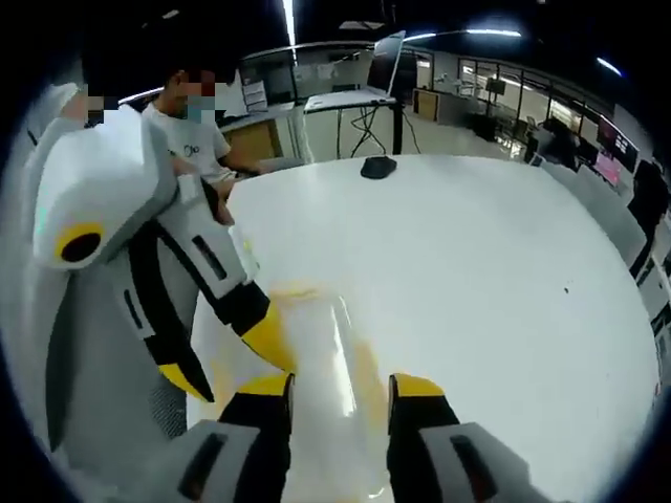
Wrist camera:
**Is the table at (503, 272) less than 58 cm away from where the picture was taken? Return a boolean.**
True

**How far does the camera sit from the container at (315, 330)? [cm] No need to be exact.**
The camera is 24 cm from the container at (315, 330).

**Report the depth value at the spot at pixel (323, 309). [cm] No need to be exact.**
Roughly 26 cm from the viewpoint.

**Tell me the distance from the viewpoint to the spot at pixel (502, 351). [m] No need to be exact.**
Approximately 0.19 m.

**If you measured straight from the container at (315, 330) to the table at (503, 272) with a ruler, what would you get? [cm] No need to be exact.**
Close to 28 cm.

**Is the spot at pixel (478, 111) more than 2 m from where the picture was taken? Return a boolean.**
True

